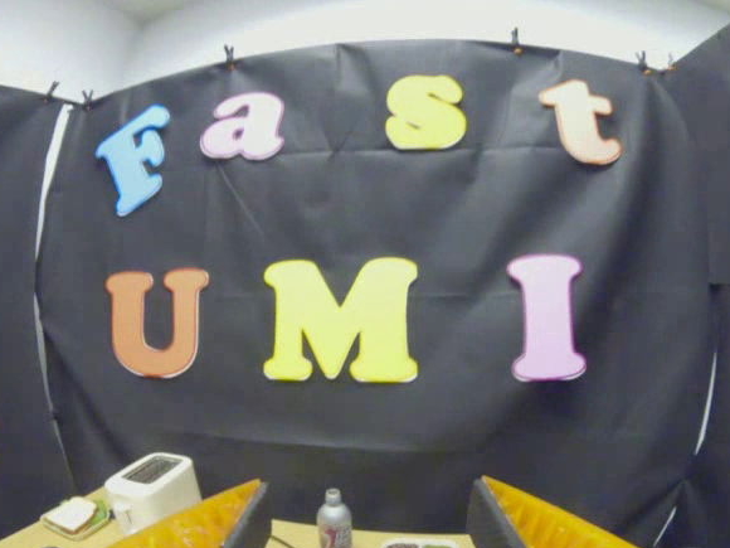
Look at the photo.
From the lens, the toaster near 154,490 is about 61 cm away.
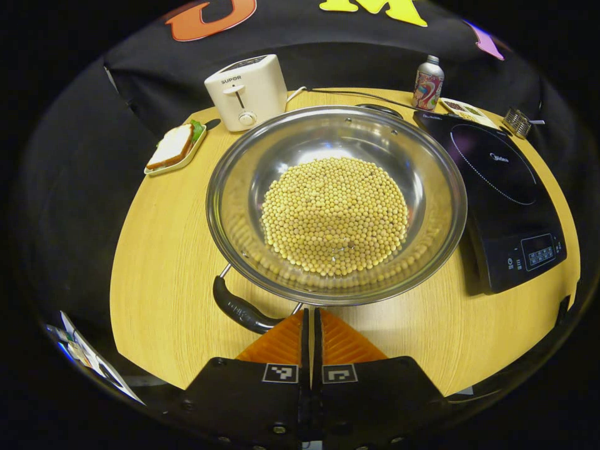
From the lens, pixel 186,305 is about 21 cm away.
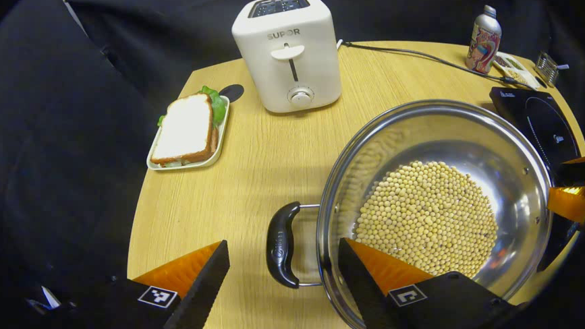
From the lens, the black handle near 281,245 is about 16 cm away.
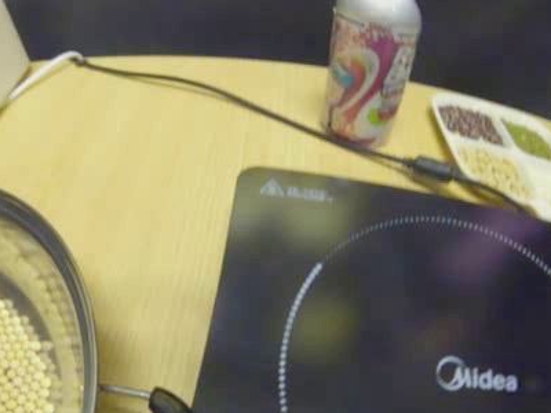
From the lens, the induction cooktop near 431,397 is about 18 cm away.
